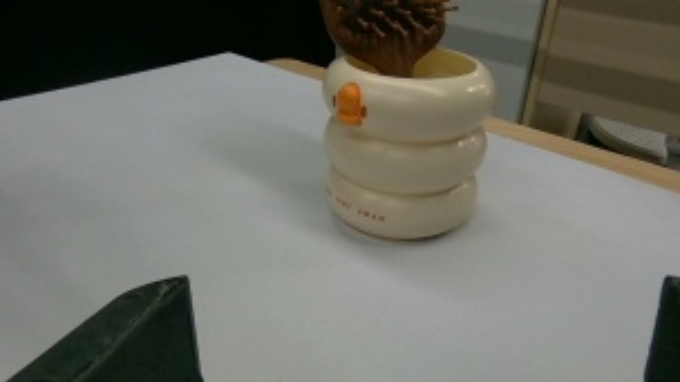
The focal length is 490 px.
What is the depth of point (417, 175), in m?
0.28
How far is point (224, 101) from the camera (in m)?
0.50
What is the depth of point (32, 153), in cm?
38.9
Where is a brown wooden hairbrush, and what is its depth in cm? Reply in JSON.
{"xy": [385, 27], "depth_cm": 27.7}
